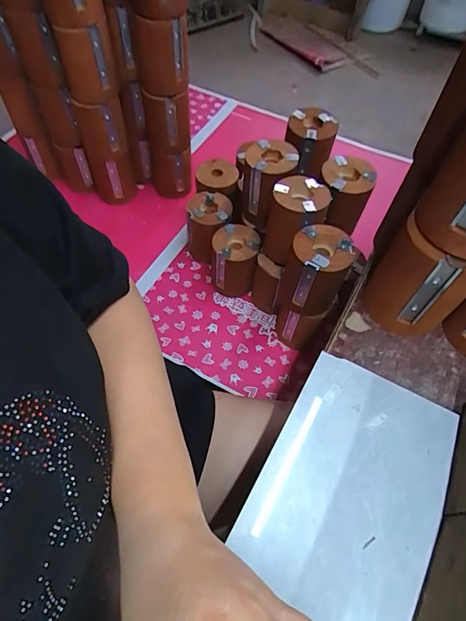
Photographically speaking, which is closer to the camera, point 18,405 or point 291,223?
point 18,405

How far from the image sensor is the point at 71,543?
6.97 inches

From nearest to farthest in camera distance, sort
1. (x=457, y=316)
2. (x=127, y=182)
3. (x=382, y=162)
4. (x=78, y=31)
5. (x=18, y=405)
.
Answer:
(x=18, y=405) < (x=457, y=316) < (x=78, y=31) < (x=127, y=182) < (x=382, y=162)

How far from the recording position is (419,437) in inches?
12.68

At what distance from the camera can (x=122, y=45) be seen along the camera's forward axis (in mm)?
650

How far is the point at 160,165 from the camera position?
792mm

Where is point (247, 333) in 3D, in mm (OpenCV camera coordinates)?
(23, 43, 657)

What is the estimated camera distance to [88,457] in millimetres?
188

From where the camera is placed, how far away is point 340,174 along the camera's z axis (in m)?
0.598

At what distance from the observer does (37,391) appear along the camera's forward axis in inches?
6.74

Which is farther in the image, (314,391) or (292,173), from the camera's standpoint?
(292,173)

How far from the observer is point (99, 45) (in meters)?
0.589

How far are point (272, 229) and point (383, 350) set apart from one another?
0.923 ft

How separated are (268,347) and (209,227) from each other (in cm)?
22.5

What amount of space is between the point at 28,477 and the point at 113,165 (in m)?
0.686

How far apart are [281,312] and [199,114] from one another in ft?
2.075

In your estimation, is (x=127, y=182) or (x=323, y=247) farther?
(x=127, y=182)

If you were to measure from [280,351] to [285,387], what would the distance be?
65 millimetres

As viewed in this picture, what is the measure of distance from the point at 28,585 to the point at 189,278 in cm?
59.0

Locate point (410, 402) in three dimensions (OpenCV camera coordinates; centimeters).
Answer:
(15.5, 8.2, 33.8)

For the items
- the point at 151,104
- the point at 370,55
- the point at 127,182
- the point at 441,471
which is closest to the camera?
the point at 441,471

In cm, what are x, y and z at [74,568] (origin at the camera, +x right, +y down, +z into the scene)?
(-8.2, 13.3, 18.0)

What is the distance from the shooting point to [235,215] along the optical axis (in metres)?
0.673
